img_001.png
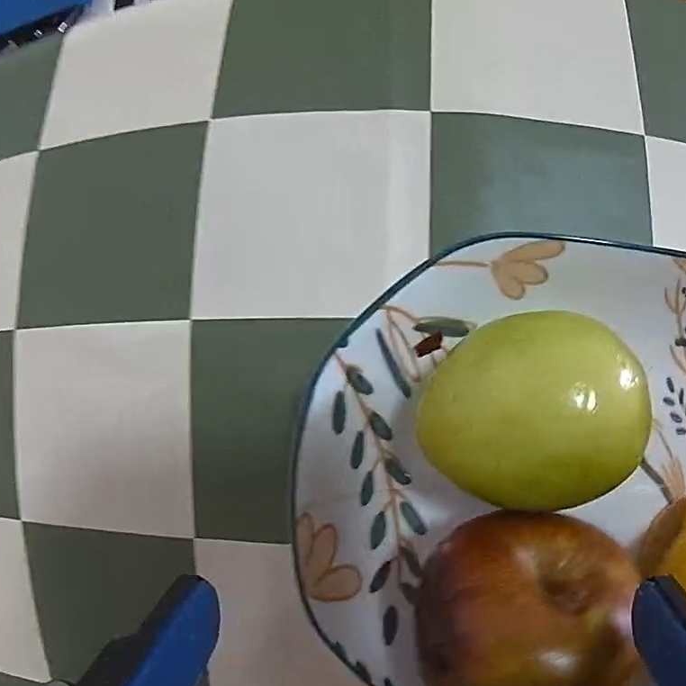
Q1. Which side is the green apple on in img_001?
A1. Right

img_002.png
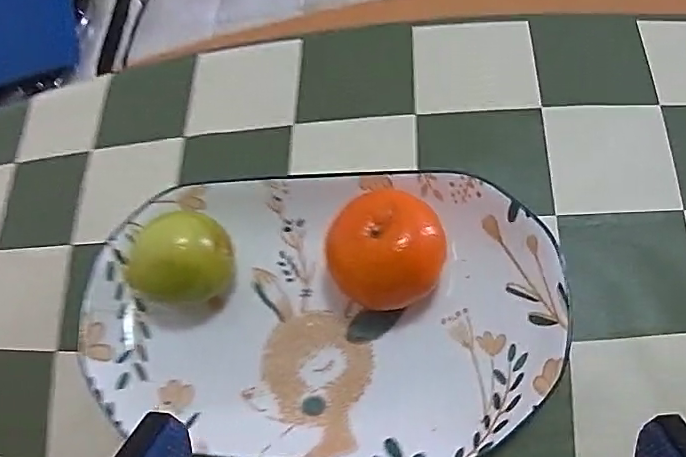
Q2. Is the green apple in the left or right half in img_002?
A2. Left

